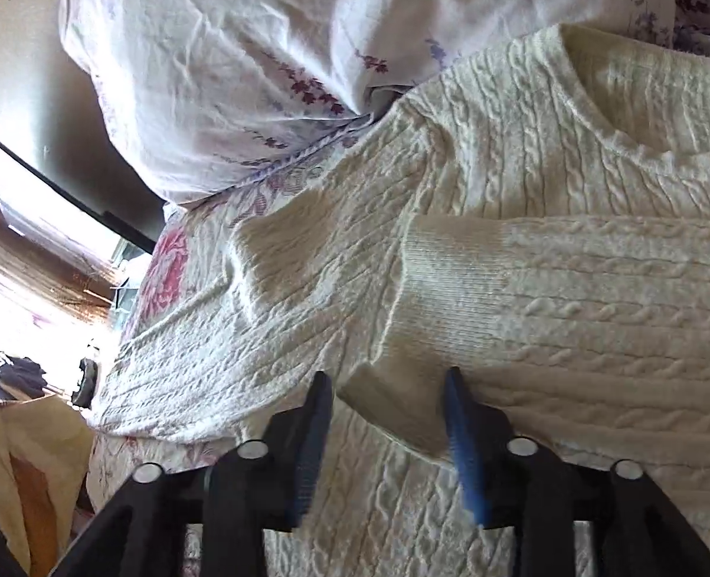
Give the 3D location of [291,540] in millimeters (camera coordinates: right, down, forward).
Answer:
(-29, 106, 125)

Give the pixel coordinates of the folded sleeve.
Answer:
(625, 330)

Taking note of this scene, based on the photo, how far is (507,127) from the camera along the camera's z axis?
151 mm

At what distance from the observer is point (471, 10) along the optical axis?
122 millimetres

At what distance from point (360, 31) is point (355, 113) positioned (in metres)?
0.073

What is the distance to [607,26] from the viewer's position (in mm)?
100

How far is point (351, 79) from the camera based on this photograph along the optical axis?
177mm

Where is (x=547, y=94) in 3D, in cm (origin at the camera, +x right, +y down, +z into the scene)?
(8.9, -9.3, 13.6)

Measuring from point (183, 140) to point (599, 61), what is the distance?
0.284m

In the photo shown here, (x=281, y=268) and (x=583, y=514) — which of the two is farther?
(x=281, y=268)

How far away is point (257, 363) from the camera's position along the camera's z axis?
181 millimetres

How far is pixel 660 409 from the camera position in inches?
2.84

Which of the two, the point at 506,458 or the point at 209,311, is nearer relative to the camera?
the point at 506,458

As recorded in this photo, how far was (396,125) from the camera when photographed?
0.617 feet

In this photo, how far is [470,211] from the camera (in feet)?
0.490

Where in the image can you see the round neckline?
[702,141]

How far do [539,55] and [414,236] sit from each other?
0.102 metres

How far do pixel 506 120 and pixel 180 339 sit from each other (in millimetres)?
281

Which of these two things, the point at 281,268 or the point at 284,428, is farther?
the point at 281,268
